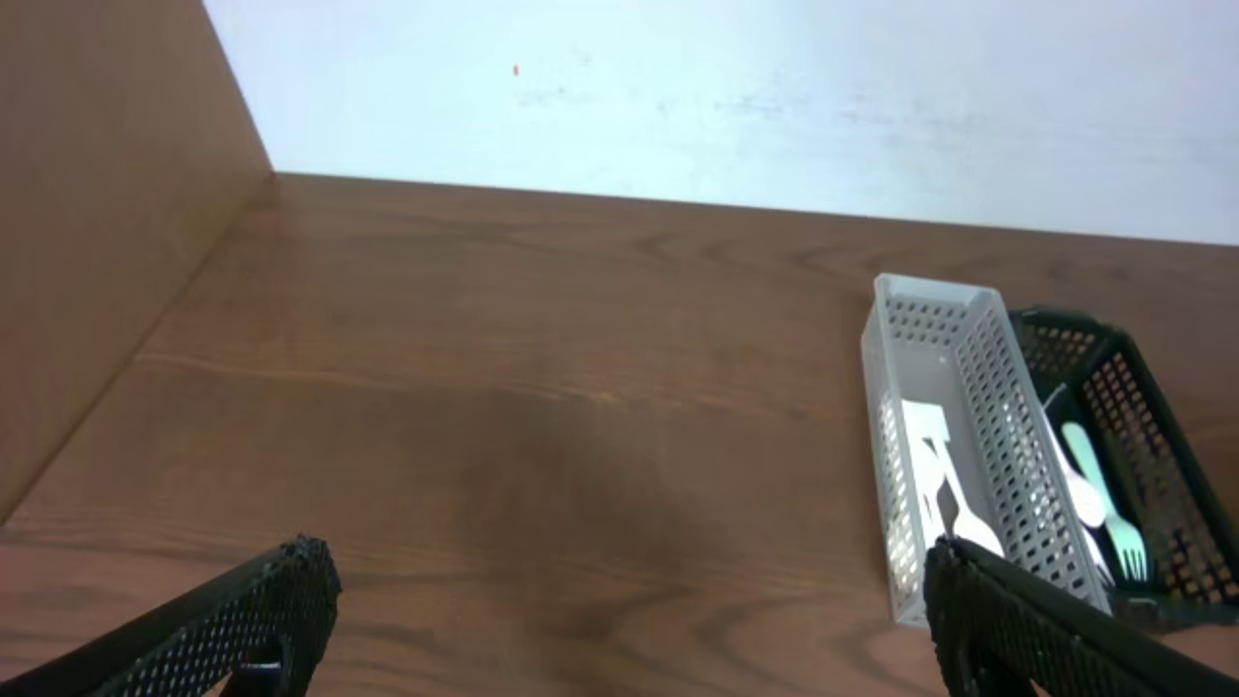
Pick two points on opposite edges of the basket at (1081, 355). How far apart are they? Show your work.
Physical size ≈ 29.4 cm
Opposite edges: (1082, 314), (1192, 622)
Size in pixels = √((1192 − 1082)² + (622 − 314)²) = 327 px
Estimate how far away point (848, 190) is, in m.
0.834
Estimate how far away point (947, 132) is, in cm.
76.0
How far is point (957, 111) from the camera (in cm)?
74.0
